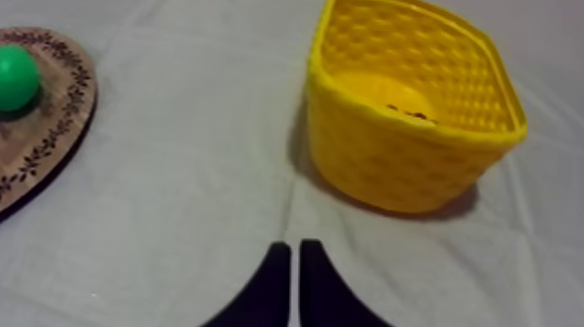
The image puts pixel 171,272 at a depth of 27.5 centimeters.
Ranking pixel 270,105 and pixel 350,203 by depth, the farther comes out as pixel 270,105.
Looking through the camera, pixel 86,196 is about 30.0 centimeters away.
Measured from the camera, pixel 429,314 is 28.6 centimeters away.
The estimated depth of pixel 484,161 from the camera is 28.6 centimeters.
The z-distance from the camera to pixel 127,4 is 49.7 centimeters.
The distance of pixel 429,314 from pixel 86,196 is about 27.5 centimeters.
